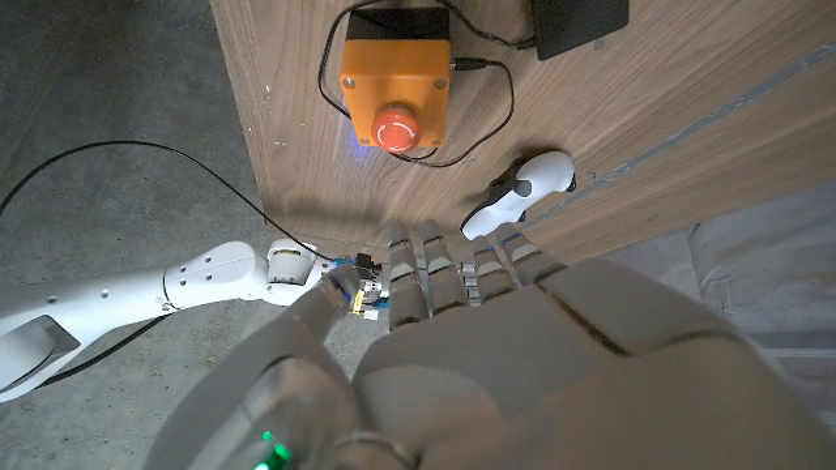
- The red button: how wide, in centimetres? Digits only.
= 3.6
